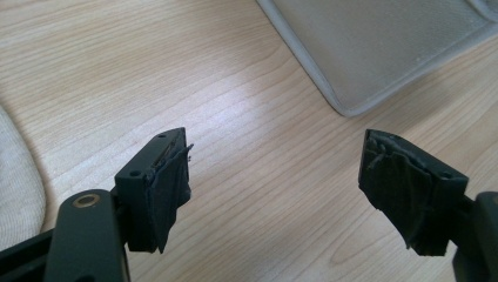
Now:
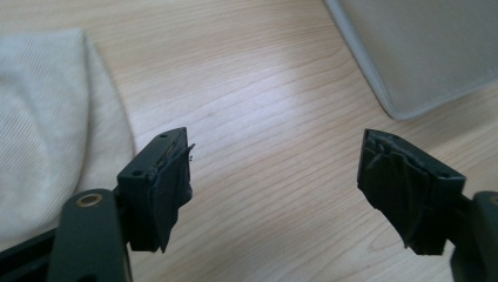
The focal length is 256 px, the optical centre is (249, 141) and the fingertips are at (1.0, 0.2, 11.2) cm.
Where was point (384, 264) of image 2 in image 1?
[346, 280]
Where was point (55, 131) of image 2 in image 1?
out of view
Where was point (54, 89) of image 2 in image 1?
out of view
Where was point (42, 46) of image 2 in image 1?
out of view
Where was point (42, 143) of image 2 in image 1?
out of view
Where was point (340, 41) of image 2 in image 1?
[275, 40]
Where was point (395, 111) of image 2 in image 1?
[343, 108]
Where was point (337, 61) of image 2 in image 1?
[276, 62]
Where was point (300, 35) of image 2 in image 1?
[232, 39]
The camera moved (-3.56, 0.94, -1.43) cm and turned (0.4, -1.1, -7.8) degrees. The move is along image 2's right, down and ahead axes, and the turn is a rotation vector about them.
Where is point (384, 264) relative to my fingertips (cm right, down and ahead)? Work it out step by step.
Match in image 1: (346, 280)
Lens distortion: small
With the camera's turn undone = (346, 280) rotated by (-0.4, 1.1, 7.8) degrees = (332, 296)
Shift in x = 332 − 384 = -52 px
Pixels from centre = 332 − 249 = 83 px
Depth = (focal length × move right − pixels from centre × move ahead) / shift = (256 × (-3.56) − 83 × (-1.43)) / (-52) = (-911.36 − (-118.69)) / (-52) = -792.67 / (-52) = 15.2 cm
Right of the camera = (x − centre x) × depth / focal length = (384 − 249) × 15.2 / 256 = 8.0 cm
Down from the camera = (y − centre y) × depth / focal length = (264 − 141) × 15.2 / 256 = 7.3 cm
From the fingertips = (right, down, depth) − fingertips = (8.0, 7.3, 15.2) − (1.0, 0.2, 11.2) = (7.0, 7.1, 4.0) cm
Between the fingers? no
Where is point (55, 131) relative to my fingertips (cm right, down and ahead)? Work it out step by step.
Match in image 1: out of view, so can't triangulate
Depth ≈ 11.9 cm
Right of the camera = (x − centre x) × depth / focal length = (55 − 249) × 11.9 / 256 = -9.0 cm
Down from the camera = (y − centre y) × depth / focal length = (131 − 141) × 11.9 / 256 = -0.5 cm
From the fingertips = (right, down, depth) − fingertips = (-9.0, -0.5, 11.9) − (1.0, 0.2, 11.2) = (-10.0, -0.7, 0.7) cm
Between the fingers? no
